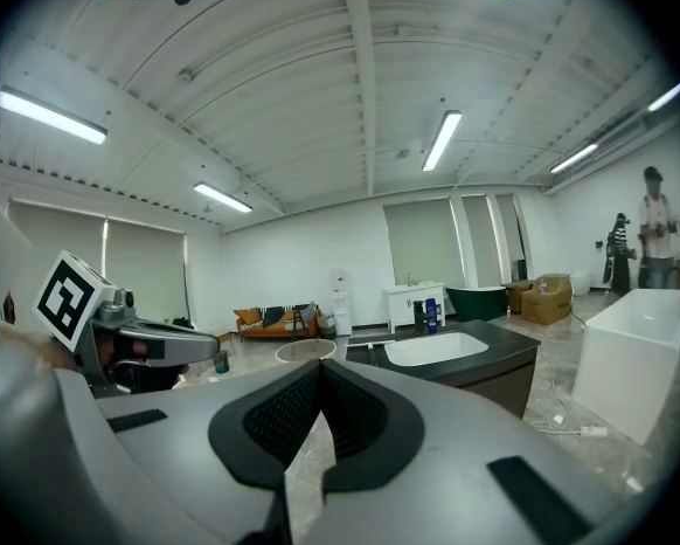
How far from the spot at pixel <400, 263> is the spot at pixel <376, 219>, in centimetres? 104 centimetres
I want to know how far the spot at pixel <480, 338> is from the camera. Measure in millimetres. 694 millimetres
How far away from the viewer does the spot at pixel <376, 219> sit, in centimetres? 359 centimetres
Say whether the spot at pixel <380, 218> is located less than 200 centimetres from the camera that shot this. no
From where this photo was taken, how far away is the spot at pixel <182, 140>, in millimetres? 1159 millimetres
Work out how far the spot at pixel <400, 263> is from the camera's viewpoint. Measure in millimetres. 3576 millimetres
